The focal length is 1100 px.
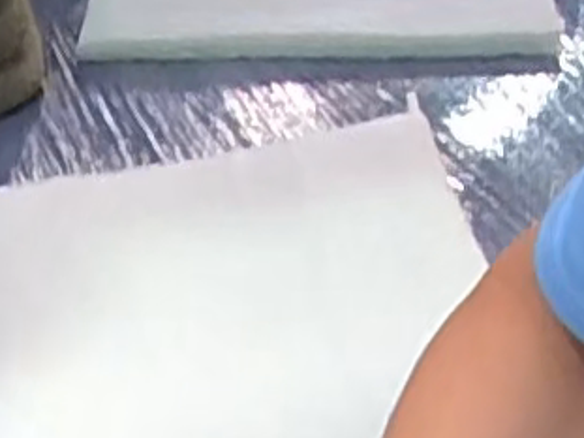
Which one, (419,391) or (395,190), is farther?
(395,190)

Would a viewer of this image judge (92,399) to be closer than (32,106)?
Yes

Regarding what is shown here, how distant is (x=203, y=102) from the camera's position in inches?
49.02

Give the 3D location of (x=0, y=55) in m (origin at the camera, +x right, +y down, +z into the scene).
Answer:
(-0.323, -0.181, 1.243)

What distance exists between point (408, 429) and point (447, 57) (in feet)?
2.92

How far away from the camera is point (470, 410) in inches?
16.04

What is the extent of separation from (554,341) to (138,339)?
568 mm

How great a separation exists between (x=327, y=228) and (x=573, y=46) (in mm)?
419

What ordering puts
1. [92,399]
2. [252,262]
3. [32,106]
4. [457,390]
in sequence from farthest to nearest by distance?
[32,106]
[252,262]
[92,399]
[457,390]

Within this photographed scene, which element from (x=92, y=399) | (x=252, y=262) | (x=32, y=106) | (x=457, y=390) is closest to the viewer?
(x=457, y=390)

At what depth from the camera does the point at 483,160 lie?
1.12 m

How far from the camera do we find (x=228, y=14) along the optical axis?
4.369 feet

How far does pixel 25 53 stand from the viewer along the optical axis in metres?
1.26

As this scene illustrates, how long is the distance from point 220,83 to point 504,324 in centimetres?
89.9

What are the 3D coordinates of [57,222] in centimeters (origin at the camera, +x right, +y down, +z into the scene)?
(-21.6, 0.4, 101.7)

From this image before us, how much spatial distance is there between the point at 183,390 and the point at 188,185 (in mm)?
216

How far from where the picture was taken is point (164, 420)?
2.894 ft

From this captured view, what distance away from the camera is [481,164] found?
1.11 m

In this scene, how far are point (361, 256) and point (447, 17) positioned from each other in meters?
0.38

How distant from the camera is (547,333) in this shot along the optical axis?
41.5 centimetres

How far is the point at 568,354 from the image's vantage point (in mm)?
413

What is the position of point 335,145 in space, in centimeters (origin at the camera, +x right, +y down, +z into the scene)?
(4.2, -7.1, 107.8)
